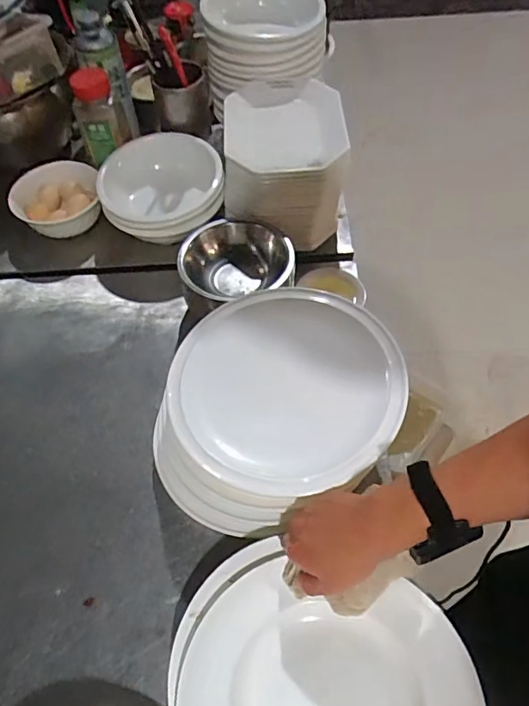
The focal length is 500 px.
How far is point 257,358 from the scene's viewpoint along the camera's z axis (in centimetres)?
68.0

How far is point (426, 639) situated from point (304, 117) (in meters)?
0.87

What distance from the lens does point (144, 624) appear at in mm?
606

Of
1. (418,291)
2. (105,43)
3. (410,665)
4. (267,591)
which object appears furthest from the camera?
(418,291)

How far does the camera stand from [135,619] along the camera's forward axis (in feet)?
2.00

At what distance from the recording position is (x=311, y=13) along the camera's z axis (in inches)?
41.44

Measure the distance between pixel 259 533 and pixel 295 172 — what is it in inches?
21.68

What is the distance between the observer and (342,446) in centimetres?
59.1

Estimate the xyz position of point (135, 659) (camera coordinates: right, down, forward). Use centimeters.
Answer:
(-15.8, 37.5, 57.9)

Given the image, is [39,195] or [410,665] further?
[39,195]

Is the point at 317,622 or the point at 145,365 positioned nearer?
the point at 317,622

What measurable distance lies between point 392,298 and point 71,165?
151.2 centimetres

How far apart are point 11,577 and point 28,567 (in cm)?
2.4

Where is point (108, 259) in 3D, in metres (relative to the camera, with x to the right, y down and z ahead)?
(-0.321, -0.188, 1.058)

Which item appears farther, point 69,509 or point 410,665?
point 69,509

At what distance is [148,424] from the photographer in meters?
0.81

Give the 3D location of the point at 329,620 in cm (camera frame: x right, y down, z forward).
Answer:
(7.3, 30.2, 54.3)

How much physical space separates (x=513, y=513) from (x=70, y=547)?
22.23 inches

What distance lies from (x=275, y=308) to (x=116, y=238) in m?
0.46

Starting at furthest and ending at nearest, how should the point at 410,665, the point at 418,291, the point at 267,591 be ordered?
the point at 418,291 → the point at 267,591 → the point at 410,665

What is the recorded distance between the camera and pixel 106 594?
0.63m

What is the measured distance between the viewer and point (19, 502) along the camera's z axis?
0.73m

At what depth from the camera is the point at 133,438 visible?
790 mm
